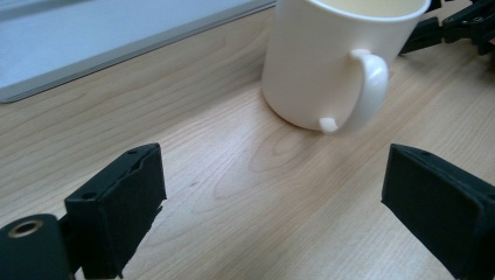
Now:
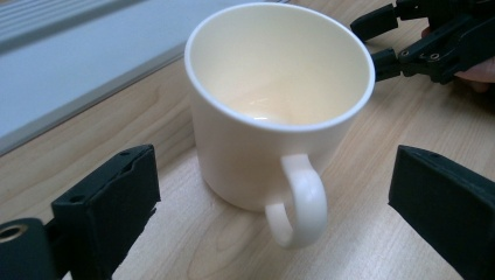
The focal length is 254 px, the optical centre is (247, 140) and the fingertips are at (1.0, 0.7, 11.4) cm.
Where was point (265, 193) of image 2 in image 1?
[323, 102]
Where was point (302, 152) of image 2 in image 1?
[367, 48]
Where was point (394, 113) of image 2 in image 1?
[431, 78]
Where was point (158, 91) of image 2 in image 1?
[225, 38]
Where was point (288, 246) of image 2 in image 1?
[340, 131]
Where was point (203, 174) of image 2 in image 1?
[265, 97]
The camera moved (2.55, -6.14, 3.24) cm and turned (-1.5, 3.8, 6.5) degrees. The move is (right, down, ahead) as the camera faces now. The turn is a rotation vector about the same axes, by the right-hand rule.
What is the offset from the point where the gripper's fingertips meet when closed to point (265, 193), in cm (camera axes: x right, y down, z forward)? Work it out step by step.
Match in image 1: (323, 102)
Lens distortion: small
Without the rotation = (323, 102) rotated by (1.5, -3.8, -6.5) degrees = (300, 89)
Shift in y = 89 - 193 = -104 px
Pixels from centre = 89 - 140 = -51 px
Depth = (focal length * move down - pixels from centre * move ahead) / shift = (254 * (-6.14) - (-51) * 3.24) / (-104) = (-1559.56 - (-165.24)) / (-104) = -1394.32 / (-104) = 13.4 cm
Right of the camera = (x - centre x) * depth / focal length = (265 - 247) * 13.4 / 254 = 0.9 cm
Down from the camera = (y - centre y) * depth / focal length = (193 - 140) * 13.4 / 254 = 2.8 cm
From the fingertips = (right, down, depth) - fingertips = (0.9, 2.8, 13.4) - (1.0, 0.7, 11.4) = (-0.1, 2.1, 2.0) cm
Between the fingers? no
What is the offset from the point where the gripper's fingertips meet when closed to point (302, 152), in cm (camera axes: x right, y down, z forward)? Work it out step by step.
Match in image 1: (367, 48)
Lens distortion: small
Without the rotation = (367, 48) rotated by (1.5, -3.8, -6.5) degrees = (337, 31)
Shift in y = 31 - 152 = -121 px
Pixels from centre = 31 - 140 = -109 px
Depth = (focal length * move down - pixels from centre * move ahead) / shift = (254 * (-6.14) - (-109) * 3.24) / (-121) = (-1559.56 - (-353.16)) / (-121) = -1206.4 / (-121) = 10.0 cm
Right of the camera = (x - centre x) * depth / focal length = (302 - 247) * 10.0 / 254 = 2.2 cm
Down from the camera = (y - centre y) * depth / focal length = (152 - 140) * 10.0 / 254 = 0.5 cm
From the fingertips = (right, down, depth) - fingertips = (2.2, 0.5, 10.0) - (1.0, 0.7, 11.4) = (1.2, -0.2, -1.4) cm
Between the fingers? yes
